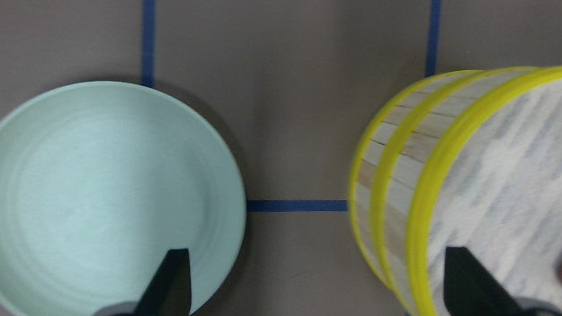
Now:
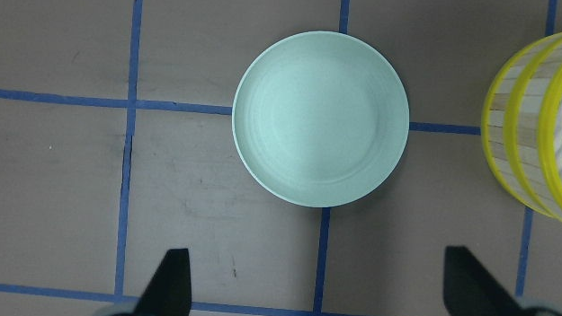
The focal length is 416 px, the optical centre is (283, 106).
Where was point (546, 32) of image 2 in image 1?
[426, 71]
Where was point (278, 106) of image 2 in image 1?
[51, 192]
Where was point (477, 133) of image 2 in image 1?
[343, 208]
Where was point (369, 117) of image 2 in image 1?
[192, 198]
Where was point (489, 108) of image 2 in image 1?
[355, 177]
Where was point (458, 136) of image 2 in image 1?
[318, 213]
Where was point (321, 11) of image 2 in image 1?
[113, 46]
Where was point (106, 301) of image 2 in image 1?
out of view
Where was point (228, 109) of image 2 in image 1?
out of view
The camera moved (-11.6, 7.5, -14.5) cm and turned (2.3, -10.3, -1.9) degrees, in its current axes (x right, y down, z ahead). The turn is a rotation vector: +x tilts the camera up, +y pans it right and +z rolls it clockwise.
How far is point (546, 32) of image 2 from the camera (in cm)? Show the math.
In image 1: (426, 71)
Lens distortion: small
Without the rotation = (426, 71) rotated by (-2.3, 10.3, 1.9) degrees = (517, 92)
Disparity in y = 92 - 32 = 60 px
Pixels from centre = 92 - 106 = -14 px
Depth = (focal length · move down - pixels from centre · move ahead) / disparity = (416 · 7.5 - (-14) · (-14.5)) / 60 = (3120 - 203) / 60 = 2917 / 60 = 48.6 cm
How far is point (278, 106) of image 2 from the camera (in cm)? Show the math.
In image 1: (51, 192)
Lens distortion: small
Without the rotation = (51, 192) rotated by (-2.3, 10.3, 1.9) degrees = (137, 196)
Disparity in x = 137 - 278 = -141 px
Pixels from centre = 137 - 283 = -146 px
Depth = (focal length · move right - pixels from centre · move ahead) / disparity = (416 · (-11.6) - (-146) · (-14.5)) / (-141) = (-4825.6 - 2117) / (-141) = -6942.6 / (-141) = 49.2 cm
